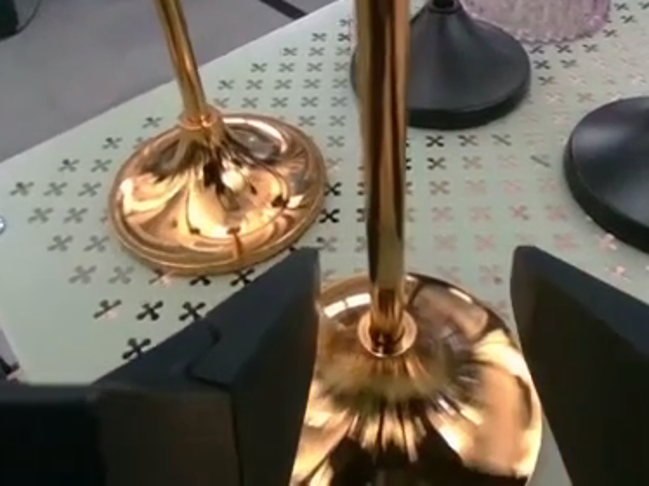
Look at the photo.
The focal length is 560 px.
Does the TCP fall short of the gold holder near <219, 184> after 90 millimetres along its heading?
no
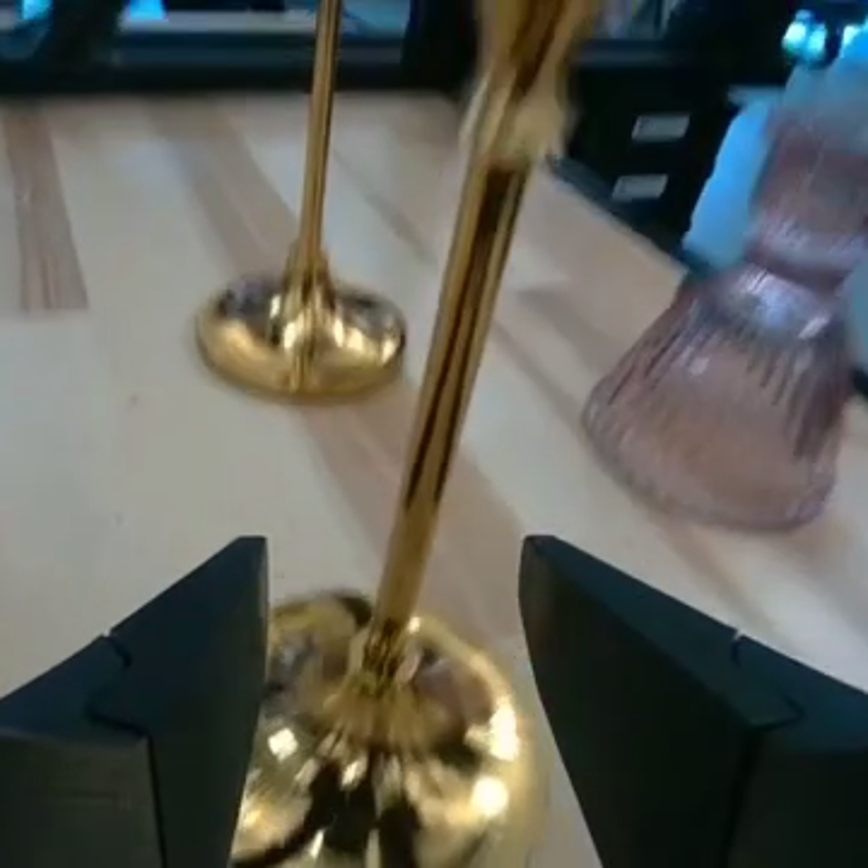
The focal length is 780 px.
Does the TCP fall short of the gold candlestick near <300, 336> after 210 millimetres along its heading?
no
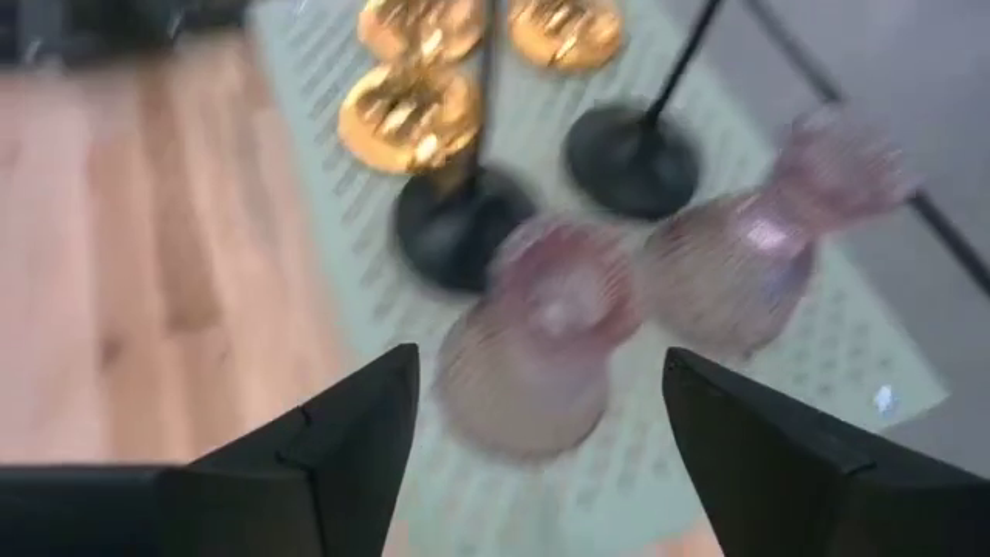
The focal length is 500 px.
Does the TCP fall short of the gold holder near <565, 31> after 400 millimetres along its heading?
no
